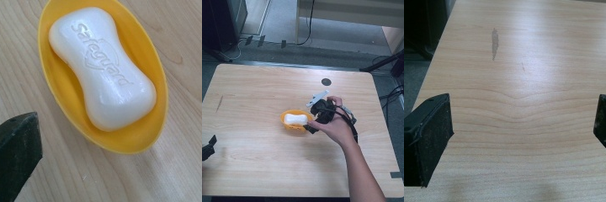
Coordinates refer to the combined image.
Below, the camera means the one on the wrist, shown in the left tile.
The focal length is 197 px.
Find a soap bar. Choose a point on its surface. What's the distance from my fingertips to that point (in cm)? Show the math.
Where the fingertips would meet: at (136, 119), depth ~ 11.2 cm
Soap bar: at (102, 68), depth ~ 13.0 cm
Ahead = object depth - fingertip depth = 13.0 - 11.2 = 1.8 cm
Right of the fingertips ~ -2.1 cm
Down from the fingertips ~ -3.3 cm
Distance = sqrt(ahead**2 + right**2 + down**2) = sqrt(1.8**2 + (-2.1)**2 + (-3.3)**2) = 4.3 cm
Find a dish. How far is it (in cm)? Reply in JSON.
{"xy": [147, 131], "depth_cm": 13.3}
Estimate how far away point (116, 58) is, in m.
0.13
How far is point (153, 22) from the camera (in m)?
0.21
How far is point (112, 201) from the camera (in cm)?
16.1
